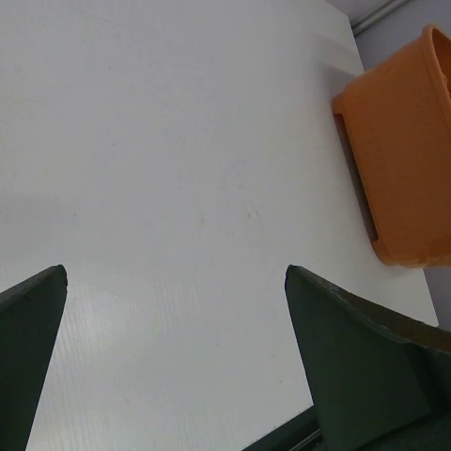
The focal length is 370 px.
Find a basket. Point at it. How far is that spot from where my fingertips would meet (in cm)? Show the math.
Where the fingertips would meet: pixel (169, 276), depth ≈ 14.9 cm
Basket: pixel (412, 159), depth ≈ 55.2 cm
Ahead = object depth − fingertip depth = 55.2 − 14.9 = 40.3 cm
Right of the fingertips ≈ 36.7 cm
Down from the fingertips ≈ -13.2 cm
Total distance = √(ahead² + right² + down²) = √(40.3² + 36.7² + (-13.2)²) = 56.1 cm
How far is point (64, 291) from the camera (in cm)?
14.9
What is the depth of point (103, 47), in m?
0.365
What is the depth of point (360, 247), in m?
0.588
